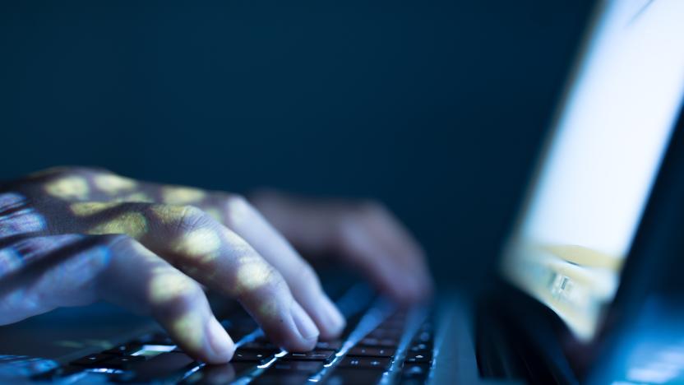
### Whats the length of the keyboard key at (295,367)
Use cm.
1.6 cm

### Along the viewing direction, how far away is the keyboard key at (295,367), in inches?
11.3 in

